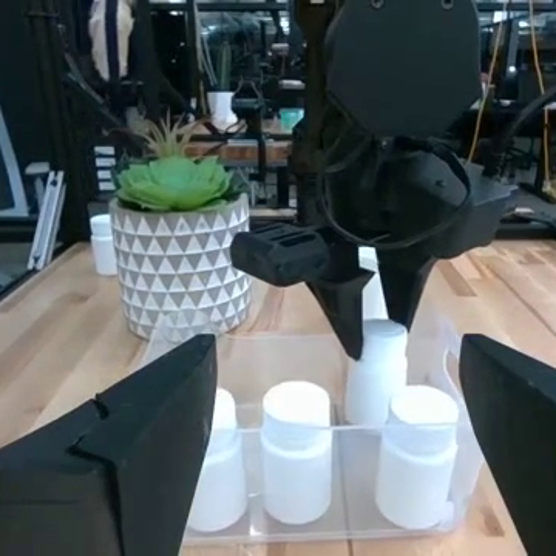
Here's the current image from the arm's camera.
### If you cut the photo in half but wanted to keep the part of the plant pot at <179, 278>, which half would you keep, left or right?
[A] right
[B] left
B

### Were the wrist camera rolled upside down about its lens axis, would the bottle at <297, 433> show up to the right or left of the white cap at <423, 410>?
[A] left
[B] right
B

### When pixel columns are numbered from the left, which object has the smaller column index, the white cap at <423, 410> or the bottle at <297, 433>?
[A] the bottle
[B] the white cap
A

